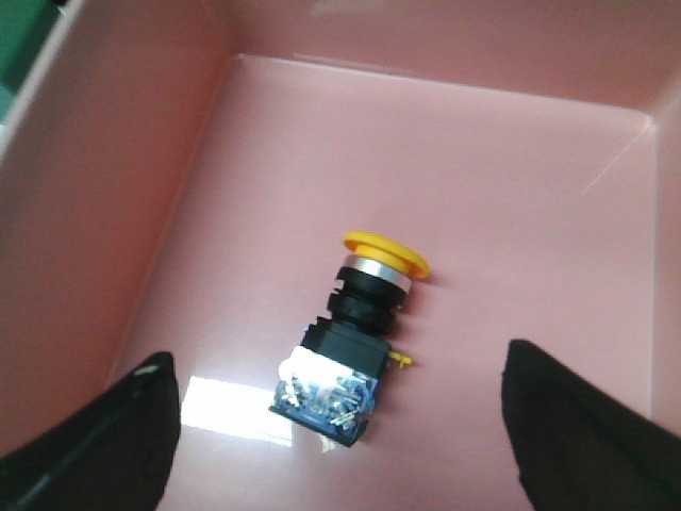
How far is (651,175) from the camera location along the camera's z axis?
24.4 cm

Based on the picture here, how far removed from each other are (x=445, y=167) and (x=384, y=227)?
43 mm

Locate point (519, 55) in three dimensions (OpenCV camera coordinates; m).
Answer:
(0.083, -0.085, 0.239)

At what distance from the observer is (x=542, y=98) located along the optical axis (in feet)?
0.860

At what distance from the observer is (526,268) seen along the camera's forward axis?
0.235 m

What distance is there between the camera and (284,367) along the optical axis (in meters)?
0.197

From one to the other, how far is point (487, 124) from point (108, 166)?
176 millimetres

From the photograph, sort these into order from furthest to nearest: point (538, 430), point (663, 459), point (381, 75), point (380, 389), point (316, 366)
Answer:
point (381, 75)
point (380, 389)
point (316, 366)
point (538, 430)
point (663, 459)

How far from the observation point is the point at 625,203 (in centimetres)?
24.4

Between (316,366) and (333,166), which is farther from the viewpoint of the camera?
(333,166)

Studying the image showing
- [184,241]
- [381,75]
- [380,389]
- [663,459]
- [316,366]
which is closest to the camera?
[663,459]

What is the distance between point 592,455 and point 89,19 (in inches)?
7.49

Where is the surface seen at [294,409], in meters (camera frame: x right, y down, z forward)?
(-0.016, 0.061, 0.192)

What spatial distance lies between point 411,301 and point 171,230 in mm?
117

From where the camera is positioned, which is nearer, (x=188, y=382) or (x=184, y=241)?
(x=188, y=382)

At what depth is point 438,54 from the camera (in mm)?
249

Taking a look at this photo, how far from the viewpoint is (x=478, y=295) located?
0.232m

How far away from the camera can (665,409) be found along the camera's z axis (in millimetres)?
197

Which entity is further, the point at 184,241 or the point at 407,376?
the point at 184,241

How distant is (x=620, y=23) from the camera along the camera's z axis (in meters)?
0.211

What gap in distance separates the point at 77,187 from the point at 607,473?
0.178 meters

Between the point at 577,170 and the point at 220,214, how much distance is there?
0.561 feet

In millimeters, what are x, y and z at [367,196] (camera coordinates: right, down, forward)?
(15, -23, 252)
